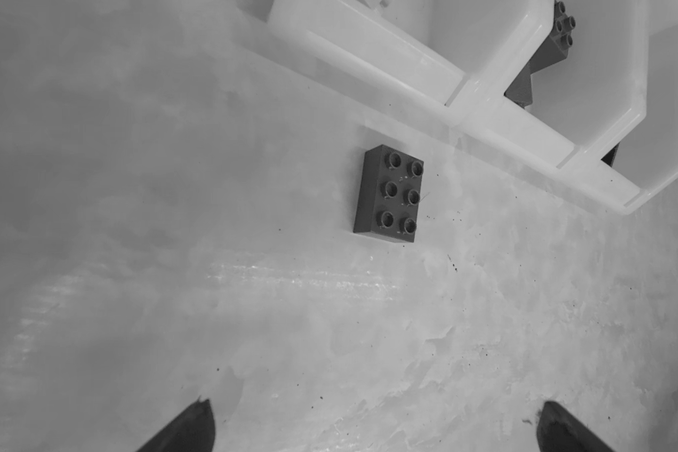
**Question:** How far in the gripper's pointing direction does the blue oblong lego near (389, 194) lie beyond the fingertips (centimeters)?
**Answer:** 11.7 cm.

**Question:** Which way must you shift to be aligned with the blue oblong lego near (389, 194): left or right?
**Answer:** Right.

